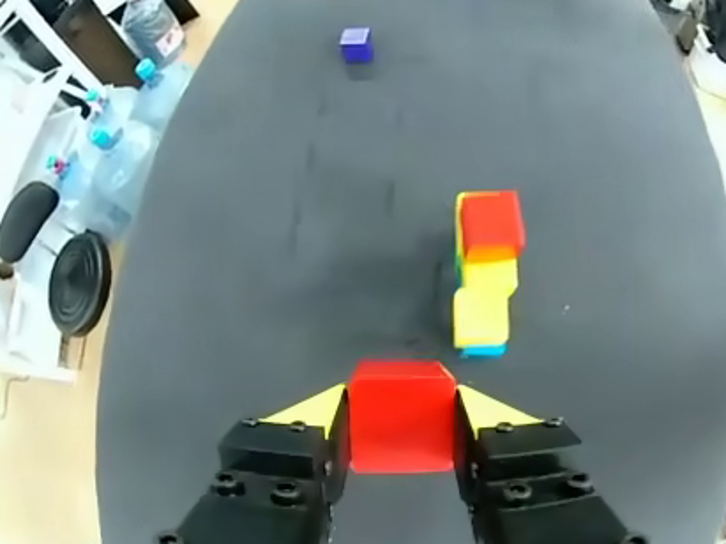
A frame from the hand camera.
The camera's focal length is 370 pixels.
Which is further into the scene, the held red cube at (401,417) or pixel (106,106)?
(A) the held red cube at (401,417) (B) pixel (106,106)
B
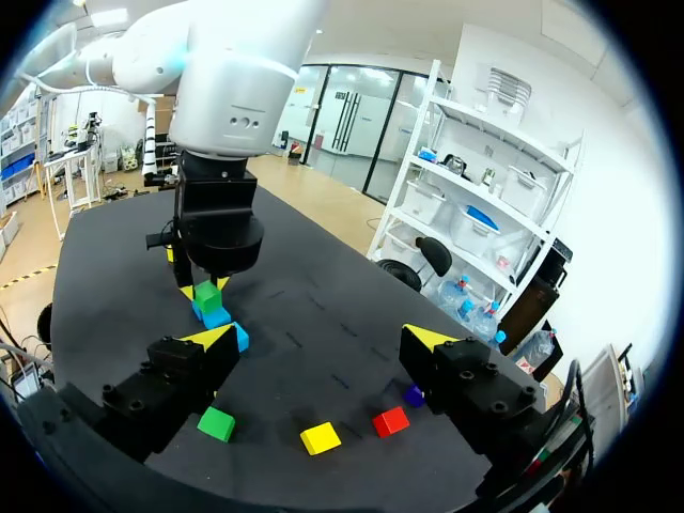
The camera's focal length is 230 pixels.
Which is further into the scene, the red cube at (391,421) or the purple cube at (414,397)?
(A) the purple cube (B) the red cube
A
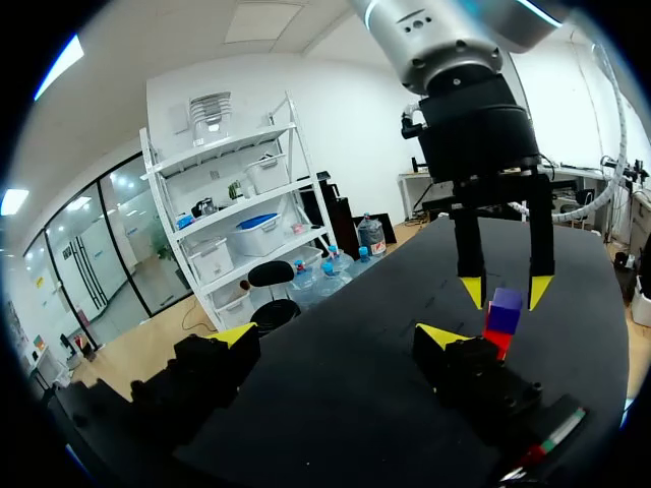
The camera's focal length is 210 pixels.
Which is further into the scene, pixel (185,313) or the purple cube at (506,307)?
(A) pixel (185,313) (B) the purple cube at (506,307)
A
